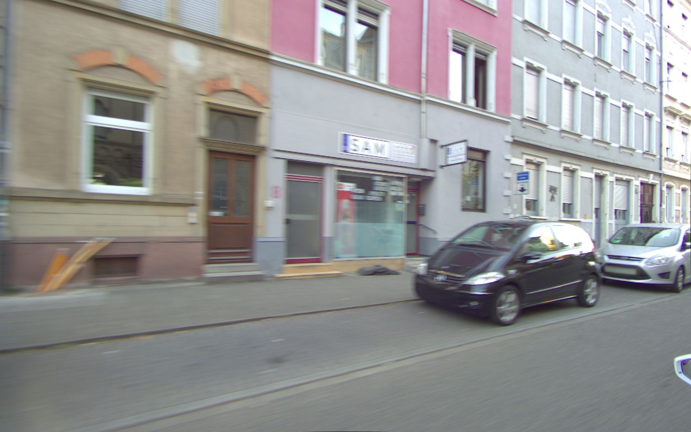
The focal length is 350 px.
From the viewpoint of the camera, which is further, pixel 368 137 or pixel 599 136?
pixel 599 136

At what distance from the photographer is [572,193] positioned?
50.9 ft

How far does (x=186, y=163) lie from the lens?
7427 millimetres

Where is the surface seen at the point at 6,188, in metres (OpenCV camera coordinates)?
(-5.71, -0.49, 5.92)

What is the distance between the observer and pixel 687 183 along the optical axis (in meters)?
22.7

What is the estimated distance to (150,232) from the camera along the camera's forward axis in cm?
712

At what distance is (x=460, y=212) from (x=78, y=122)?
10099 millimetres

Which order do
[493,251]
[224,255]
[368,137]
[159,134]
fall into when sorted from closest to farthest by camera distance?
[493,251] → [159,134] → [224,255] → [368,137]

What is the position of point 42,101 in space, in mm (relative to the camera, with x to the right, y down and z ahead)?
(-5370, -1976, 6225)

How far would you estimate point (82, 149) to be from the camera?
6684 mm

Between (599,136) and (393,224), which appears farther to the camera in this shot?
(599,136)

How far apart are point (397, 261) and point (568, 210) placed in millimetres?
9870

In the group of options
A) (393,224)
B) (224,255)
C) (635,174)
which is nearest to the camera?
(224,255)

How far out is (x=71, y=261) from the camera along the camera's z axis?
6355 millimetres

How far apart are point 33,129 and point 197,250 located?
3.40 metres

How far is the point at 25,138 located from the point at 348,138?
21.5 feet

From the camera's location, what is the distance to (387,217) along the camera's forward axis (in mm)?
10888

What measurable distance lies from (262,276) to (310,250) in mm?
1592

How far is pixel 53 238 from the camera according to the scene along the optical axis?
626 centimetres

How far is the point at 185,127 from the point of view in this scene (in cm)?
745

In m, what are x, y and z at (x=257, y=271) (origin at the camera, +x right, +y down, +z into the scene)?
(-1.97, 1.10, 7.68)

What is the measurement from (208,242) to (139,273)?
1.45 m
